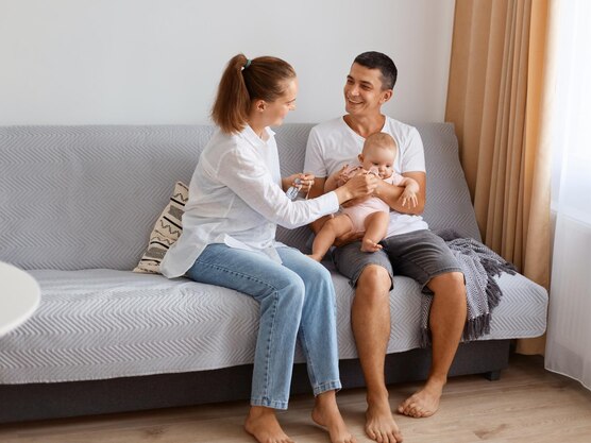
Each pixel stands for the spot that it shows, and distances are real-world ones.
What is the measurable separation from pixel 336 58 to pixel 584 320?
4.41 feet

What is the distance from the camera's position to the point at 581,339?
107 inches

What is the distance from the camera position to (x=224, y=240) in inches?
99.1

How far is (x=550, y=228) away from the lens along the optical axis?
286cm

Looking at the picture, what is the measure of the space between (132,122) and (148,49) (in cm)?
27

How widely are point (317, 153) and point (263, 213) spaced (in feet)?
1.66

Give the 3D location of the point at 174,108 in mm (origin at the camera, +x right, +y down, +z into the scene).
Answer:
(-445, -415, 3142)

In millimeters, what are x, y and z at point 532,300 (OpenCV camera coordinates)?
(754, 251, 2715)

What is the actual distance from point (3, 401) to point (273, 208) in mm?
912

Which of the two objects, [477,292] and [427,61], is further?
[427,61]

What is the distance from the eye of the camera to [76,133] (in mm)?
2875

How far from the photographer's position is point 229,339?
2379 mm

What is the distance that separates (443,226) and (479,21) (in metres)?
0.78

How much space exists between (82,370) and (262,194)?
2.27ft

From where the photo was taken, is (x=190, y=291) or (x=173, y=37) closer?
(x=190, y=291)

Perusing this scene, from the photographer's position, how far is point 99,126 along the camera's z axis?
2.93 metres

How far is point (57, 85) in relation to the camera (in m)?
3.00

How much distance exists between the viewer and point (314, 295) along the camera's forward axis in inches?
95.3

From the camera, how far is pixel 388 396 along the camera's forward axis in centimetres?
267

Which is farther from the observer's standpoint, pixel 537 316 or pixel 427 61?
pixel 427 61

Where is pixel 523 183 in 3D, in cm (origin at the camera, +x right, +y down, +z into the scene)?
(79, -13, 293)
